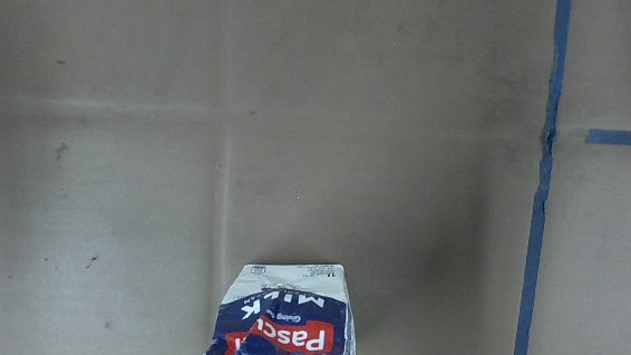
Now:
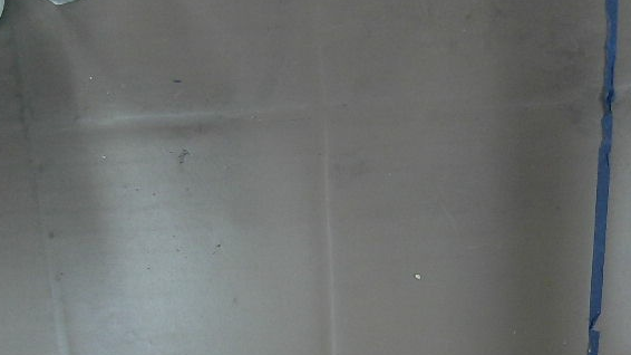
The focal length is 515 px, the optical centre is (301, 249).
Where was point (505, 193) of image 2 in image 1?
[427, 233]
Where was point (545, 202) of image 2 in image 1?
[471, 248]
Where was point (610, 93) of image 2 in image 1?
[551, 133]
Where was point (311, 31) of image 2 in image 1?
[220, 24]
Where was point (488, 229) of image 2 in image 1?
[405, 272]
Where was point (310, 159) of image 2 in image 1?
[208, 170]
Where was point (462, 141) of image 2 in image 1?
[382, 168]
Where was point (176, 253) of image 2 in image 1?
[43, 263]
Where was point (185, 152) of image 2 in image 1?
[63, 146]
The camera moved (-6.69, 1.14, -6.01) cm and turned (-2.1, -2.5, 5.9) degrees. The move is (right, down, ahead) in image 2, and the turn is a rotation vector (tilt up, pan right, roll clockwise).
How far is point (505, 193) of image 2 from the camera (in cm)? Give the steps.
Match in image 1: (427, 233)
Lens distortion: small
Without the rotation = (427, 233) rotated by (2.1, 2.5, -5.9) degrees = (448, 200)
Shift in x = 448 - 505 = -57 px
Pixels from centre = 448 - 301 = 147 px
Depth = (focal length * move right - pixels from centre * move ahead) / shift = (515 * (-6.69) - 147 * (-6.01)) / (-57) = (-3445.35 - (-883.47)) / (-57) = -2561.88 / (-57) = 44.9 cm
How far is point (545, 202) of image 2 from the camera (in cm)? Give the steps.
Match in image 1: (471, 248)
Lens distortion: small
Without the rotation = (471, 248) rotated by (2.1, 2.5, -5.9) degrees = (495, 210)
Shift in x = 495 - 545 = -50 px
Pixels from centre = 495 - 301 = 194 px
Depth = (focal length * move right - pixels from centre * move ahead) / shift = (515 * (-6.69) - 194 * (-6.01)) / (-50) = (-3445.35 - (-1165.94)) / (-50) = -2279.41 / (-50) = 45.6 cm
